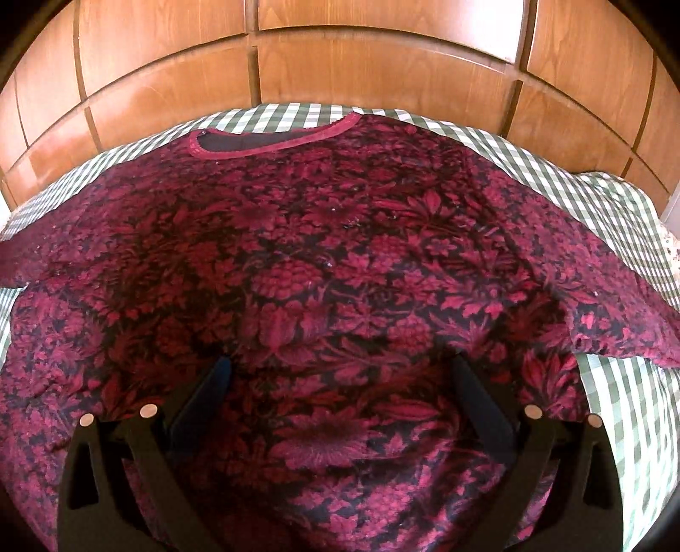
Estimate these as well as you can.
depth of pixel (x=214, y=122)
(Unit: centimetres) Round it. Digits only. 28
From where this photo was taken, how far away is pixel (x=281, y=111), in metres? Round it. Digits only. 0.29
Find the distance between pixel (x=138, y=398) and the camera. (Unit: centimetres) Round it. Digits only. 8
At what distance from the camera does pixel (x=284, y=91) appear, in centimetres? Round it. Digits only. 29
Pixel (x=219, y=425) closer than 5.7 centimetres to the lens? no
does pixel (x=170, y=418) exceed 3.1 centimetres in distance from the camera yes
